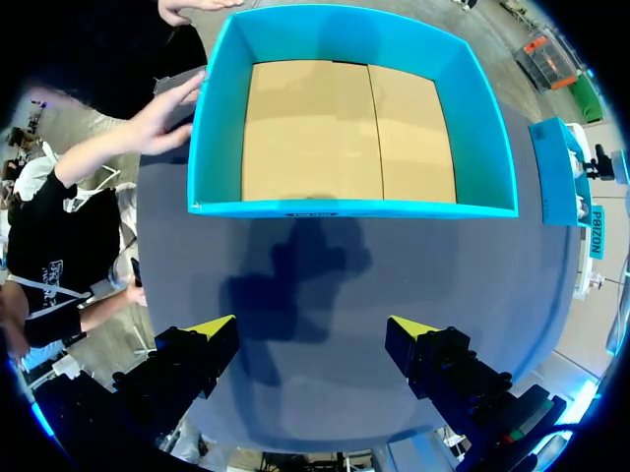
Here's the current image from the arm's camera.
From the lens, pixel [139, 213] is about 293 mm away.
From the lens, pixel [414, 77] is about 276 mm away.
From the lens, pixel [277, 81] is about 272 mm away.
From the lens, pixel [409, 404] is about 339 mm away.
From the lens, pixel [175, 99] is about 183 mm away.
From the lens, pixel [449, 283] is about 314 mm away.
